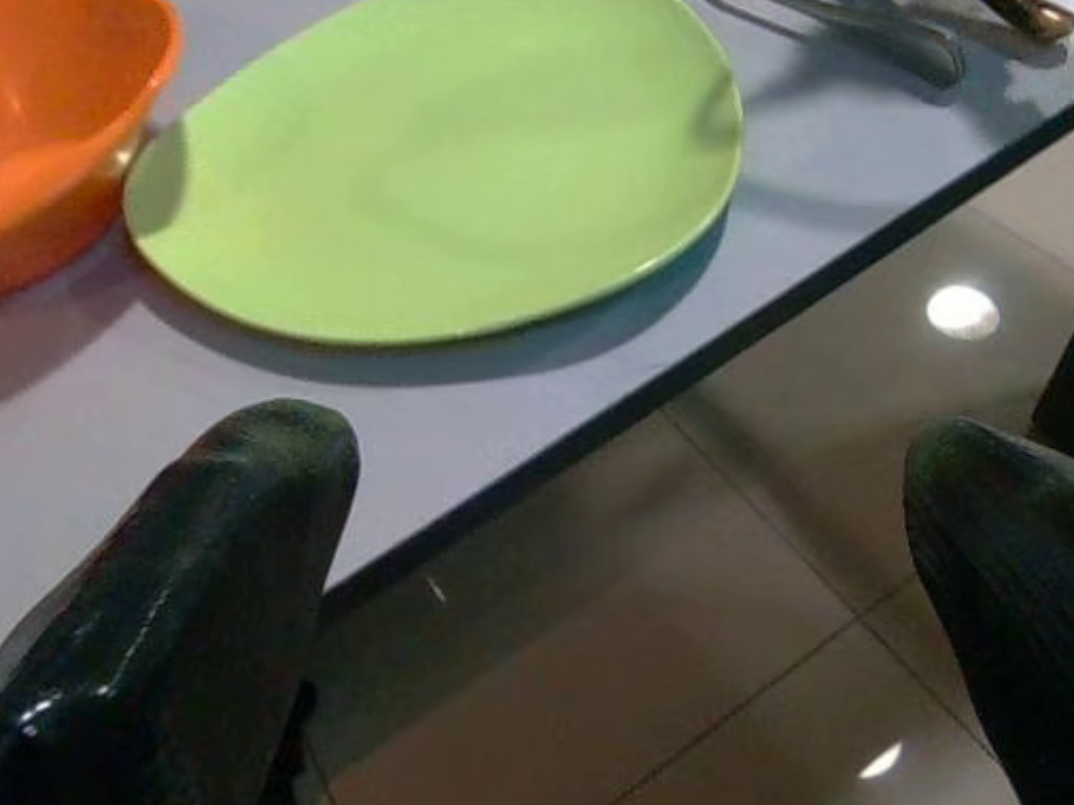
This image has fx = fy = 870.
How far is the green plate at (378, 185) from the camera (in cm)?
30.3
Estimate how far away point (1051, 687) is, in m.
0.070
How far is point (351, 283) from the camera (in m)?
0.274
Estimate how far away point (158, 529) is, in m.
0.068
